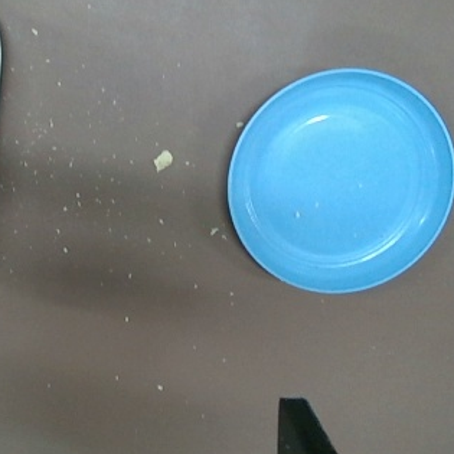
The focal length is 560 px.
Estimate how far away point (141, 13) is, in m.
0.479
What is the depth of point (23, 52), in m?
0.486
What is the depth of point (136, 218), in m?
0.517
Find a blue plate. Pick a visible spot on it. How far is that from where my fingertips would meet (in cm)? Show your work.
Where the fingertips would meet: at (116, 410), depth ≈ 16.4 cm
Blue plate: at (343, 170), depth ≈ 49.7 cm
Ahead = object depth - fingertip depth = 49.7 - 16.4 = 33.3 cm
Right of the fingertips ≈ 18.1 cm
Down from the fingertips ≈ -8.8 cm
Straight-line distance = sqrt(ahead^2 + right^2 + down^2) = sqrt(33.3^2 + 18.1^2 + (-8.8)^2) = 38.9 cm
